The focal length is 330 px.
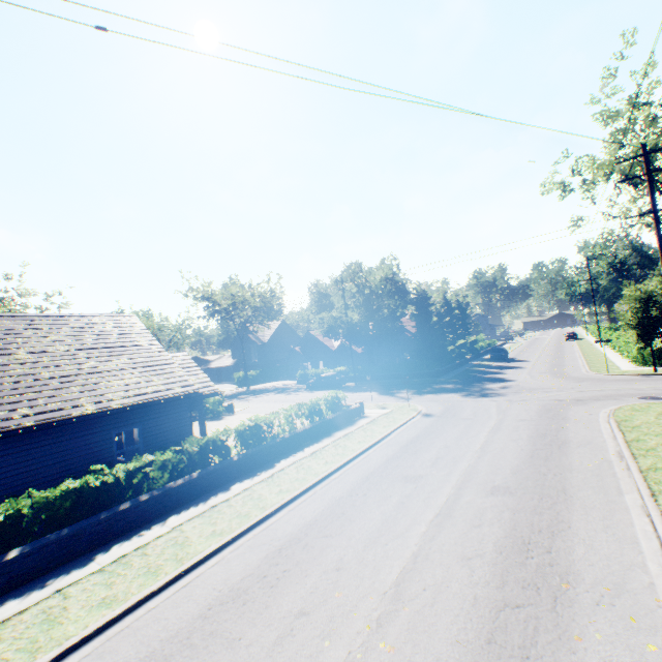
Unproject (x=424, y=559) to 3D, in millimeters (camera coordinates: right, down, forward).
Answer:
(1982, 4829, 7008)

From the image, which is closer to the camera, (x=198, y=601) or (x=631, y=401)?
(x=198, y=601)

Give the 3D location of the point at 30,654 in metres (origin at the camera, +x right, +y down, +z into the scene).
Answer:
(-5.20, 5.59, 5.73)

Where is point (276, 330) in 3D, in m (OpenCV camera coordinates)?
(-10.77, -0.10, 65.62)

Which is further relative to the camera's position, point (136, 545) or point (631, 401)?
point (631, 401)

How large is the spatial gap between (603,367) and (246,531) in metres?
30.8

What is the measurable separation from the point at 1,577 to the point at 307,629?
24.5 ft

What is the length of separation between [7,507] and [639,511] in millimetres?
15394

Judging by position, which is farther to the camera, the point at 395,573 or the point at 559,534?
the point at 559,534

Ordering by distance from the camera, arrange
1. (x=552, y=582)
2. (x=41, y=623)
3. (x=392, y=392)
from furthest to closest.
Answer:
(x=392, y=392) → (x=41, y=623) → (x=552, y=582)

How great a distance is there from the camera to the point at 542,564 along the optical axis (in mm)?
6438

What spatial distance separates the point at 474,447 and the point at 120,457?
18.5 m

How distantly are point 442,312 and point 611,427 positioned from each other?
105 feet

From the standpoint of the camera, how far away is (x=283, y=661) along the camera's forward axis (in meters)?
5.09

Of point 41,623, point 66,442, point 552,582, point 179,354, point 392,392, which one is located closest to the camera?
point 552,582

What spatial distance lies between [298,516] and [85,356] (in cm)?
1135

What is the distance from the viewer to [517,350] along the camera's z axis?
2218 inches

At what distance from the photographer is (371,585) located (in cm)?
643

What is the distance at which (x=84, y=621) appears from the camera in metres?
6.34

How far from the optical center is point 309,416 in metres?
17.9

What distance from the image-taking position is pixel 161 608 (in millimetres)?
6570

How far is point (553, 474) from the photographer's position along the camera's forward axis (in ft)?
33.0

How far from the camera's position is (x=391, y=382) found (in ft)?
115
